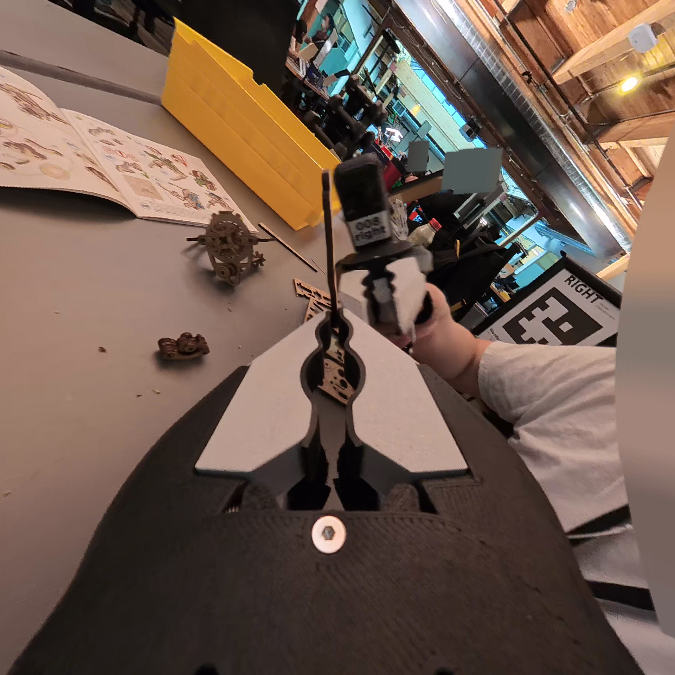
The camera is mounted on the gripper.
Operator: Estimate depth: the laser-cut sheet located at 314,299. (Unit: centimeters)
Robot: About 36.4 cm from the camera.
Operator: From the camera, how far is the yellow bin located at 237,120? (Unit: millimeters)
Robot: Close to 407 mm.
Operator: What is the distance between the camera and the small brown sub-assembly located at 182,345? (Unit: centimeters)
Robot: Somewhere near 19.0 cm.
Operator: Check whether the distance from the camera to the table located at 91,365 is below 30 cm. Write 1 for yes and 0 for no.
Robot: 1
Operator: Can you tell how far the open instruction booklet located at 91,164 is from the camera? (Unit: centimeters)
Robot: About 23.4 cm from the camera.
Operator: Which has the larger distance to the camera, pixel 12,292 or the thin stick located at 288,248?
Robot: The thin stick located at 288,248.
